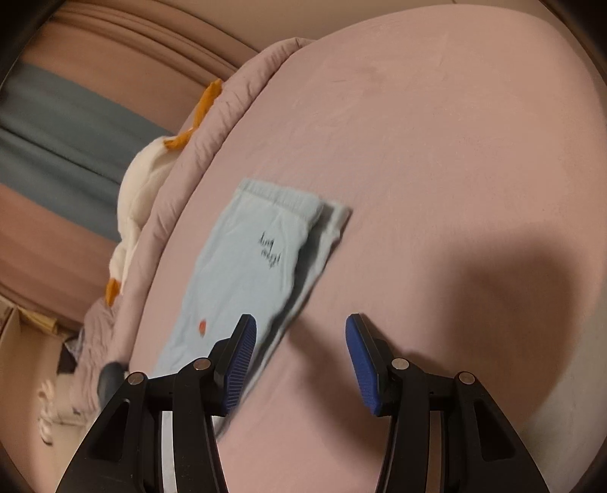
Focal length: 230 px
Which would the camera see as farther away: point 125,295 or point 402,427? Use a full sentence.
Of point 125,295 and point 402,427, the one farther from the camera is point 125,295.
Which one is less deep in the scene, point 210,393 or point 225,93? Use a full sentence.
Checking point 210,393 against point 225,93, the one with less depth is point 210,393.
Tell me the distance between point 300,138 and point 125,295. Report lengths in cm. Use a full sentence.
The distance from point 300,138 to point 125,295 is 59.1 centimeters.
Estimate the camera's range to point 300,138. Report lengths in cm. Use a full sentence.
The depth of point 300,138 is 21.1 centimeters.
Tell me if point 258,110 is farther away than point 361,82. Yes or no?
Yes
